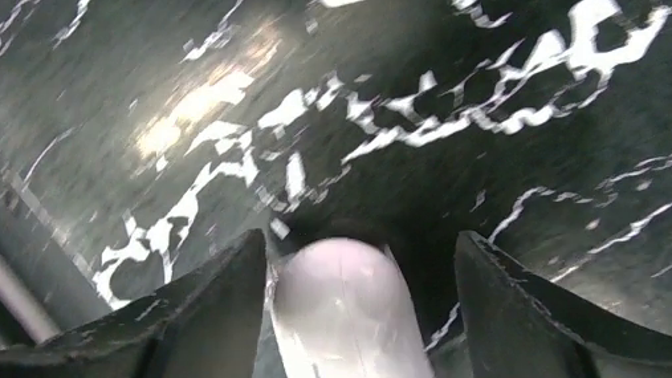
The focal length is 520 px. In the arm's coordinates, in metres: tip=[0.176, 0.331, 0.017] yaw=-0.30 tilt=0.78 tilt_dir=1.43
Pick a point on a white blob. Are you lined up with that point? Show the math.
White blob: pixel (345, 322)
Spot straight below the gripper: (356, 243)
Offset right in the image ≈ 0.000 m
Offset up in the image ≈ -0.017 m
Image right, in the arm's axes = (cos(yaw), sin(yaw)) = (cos(-0.30), sin(-0.30)) = (0.955, -0.296)
Image up, in the arm's axes = (-sin(yaw), cos(yaw)) = (0.296, 0.955)
Move = offset right × image right + offset up × image up = 0.000 × (0.955, -0.296) + (-0.017) × (0.296, 0.955) = (-0.005, -0.016) m
Goal = tip + move = (0.176, 0.331) + (-0.005, -0.016) = (0.171, 0.315) m
Distance to move = √((-0.005)² + (-0.016)²) = 0.017 m
Lined up (within 0.02 m)? 0.017 < 0.02, so yes
